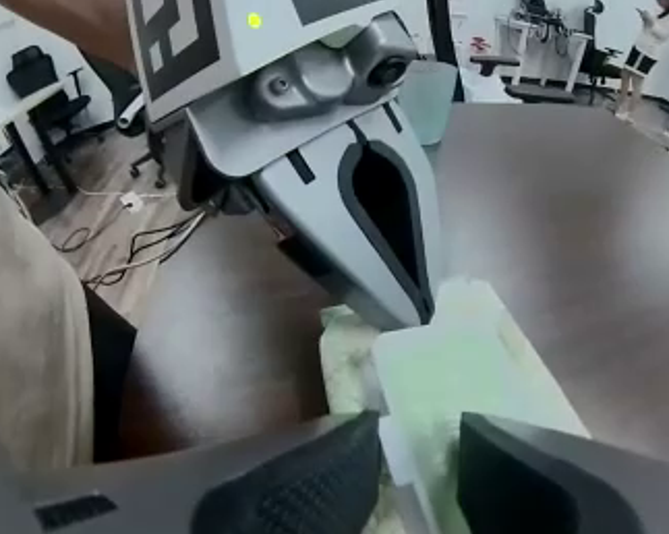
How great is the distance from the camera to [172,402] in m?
0.203

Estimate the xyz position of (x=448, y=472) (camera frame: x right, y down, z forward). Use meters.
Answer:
(0.041, 0.084, 0.107)

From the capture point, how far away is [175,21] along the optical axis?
7.9cm

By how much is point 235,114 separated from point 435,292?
120 mm

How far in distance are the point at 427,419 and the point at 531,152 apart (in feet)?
1.365

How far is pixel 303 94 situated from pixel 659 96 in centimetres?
575.0

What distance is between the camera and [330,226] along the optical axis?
0.400 ft

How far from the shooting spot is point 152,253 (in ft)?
0.995

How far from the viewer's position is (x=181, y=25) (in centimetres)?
7.8

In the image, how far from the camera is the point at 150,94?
0.326ft

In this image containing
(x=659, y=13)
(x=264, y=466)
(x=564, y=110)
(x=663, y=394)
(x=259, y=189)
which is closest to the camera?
(x=264, y=466)

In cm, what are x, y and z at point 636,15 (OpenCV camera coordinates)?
(342.2, -318.8, 197.2)

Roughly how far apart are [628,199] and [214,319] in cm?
47.6

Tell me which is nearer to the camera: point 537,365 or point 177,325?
point 537,365

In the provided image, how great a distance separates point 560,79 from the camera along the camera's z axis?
8.973 feet

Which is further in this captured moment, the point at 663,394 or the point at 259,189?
the point at 663,394

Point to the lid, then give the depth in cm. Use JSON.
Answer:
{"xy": [444, 365], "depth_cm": 12.9}

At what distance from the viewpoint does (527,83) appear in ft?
9.276
